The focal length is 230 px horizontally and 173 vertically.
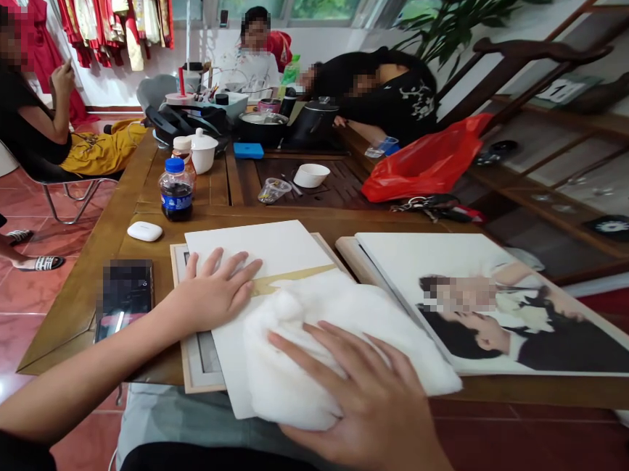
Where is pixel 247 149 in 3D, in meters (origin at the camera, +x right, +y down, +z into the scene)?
(-0.193, -0.371, 0.772)

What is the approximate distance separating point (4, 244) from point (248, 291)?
1.33 meters

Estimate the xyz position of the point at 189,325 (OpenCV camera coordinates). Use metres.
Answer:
(-0.117, 0.128, 0.216)

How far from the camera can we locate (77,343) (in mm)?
188

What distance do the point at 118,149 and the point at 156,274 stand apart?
987 mm

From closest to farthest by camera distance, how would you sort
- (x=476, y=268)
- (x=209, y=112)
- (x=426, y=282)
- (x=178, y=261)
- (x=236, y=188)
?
(x=178, y=261) < (x=426, y=282) < (x=476, y=268) < (x=236, y=188) < (x=209, y=112)

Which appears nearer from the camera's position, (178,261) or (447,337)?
(178,261)

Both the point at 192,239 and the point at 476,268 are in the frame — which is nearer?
the point at 192,239

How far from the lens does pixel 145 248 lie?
1.109 feet

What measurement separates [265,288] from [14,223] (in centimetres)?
182.6

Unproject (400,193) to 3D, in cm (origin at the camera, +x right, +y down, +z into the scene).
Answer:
(18.6, -13.6, 76.9)

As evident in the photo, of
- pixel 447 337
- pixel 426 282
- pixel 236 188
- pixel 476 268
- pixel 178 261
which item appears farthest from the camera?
pixel 236 188

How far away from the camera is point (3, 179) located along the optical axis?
3.598 feet

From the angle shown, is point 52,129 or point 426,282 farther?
point 52,129

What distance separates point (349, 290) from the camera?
0.35m

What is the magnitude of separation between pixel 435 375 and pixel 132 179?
66.3 cm

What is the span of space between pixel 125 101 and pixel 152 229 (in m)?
3.62

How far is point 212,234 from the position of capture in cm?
34.9

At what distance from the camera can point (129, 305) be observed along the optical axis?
0.24 meters

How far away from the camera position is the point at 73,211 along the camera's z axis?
1126 mm

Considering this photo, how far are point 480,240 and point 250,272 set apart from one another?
1.382 ft

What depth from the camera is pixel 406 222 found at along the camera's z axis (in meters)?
0.67

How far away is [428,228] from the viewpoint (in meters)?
0.68
